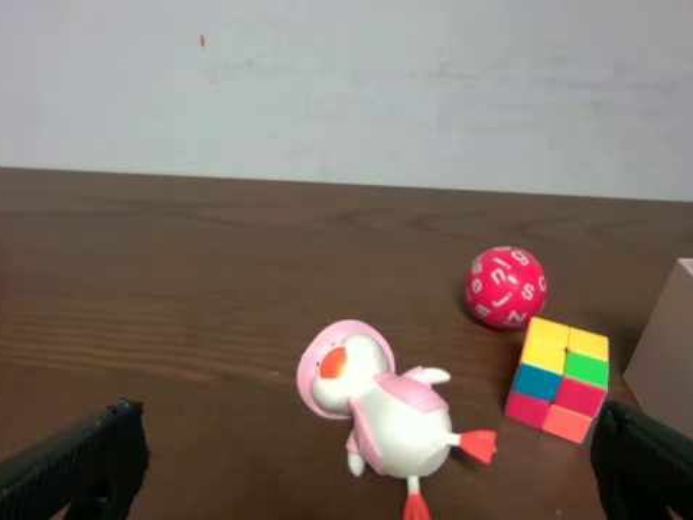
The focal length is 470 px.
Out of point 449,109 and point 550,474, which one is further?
point 449,109

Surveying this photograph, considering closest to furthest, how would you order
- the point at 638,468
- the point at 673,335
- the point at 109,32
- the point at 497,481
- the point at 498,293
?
1. the point at 638,468
2. the point at 497,481
3. the point at 673,335
4. the point at 498,293
5. the point at 109,32

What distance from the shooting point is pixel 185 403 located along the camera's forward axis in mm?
306

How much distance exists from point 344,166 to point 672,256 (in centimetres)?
38.3

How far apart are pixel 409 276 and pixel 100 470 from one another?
0.37m

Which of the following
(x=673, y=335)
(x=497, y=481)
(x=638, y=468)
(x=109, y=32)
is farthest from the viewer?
(x=109, y=32)

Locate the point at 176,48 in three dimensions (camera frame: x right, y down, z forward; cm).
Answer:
(-18.9, -23.6, 52.7)

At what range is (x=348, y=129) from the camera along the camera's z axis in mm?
570

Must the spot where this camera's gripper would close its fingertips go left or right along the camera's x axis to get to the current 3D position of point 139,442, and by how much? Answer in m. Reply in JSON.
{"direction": "left", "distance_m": 0.044}

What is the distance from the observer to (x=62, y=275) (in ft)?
1.40

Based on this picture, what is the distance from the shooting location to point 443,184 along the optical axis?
0.60 metres

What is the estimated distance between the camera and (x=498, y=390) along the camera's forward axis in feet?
1.05

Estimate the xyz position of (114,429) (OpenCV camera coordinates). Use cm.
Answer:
(-4.2, 3.1, 8.5)

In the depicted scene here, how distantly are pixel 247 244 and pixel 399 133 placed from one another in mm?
233

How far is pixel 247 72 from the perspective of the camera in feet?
1.77

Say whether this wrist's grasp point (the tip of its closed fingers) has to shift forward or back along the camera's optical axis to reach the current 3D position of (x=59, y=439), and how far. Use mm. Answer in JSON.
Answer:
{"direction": "back", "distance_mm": 20}

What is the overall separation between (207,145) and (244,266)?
22.3 centimetres

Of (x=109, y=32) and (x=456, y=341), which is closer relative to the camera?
(x=456, y=341)

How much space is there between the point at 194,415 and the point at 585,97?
527 millimetres

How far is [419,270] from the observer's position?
0.45 metres

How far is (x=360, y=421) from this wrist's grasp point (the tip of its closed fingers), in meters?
0.17

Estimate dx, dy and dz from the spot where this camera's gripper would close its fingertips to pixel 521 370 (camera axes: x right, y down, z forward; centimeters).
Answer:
(10.3, 3.2, 18.1)

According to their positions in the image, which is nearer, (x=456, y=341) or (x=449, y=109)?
(x=456, y=341)

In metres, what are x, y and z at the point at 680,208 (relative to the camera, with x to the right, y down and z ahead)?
(0.428, -0.066, 0.579)

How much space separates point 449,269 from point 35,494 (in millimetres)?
409

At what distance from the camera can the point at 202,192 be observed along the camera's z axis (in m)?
0.58

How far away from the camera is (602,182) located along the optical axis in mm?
588
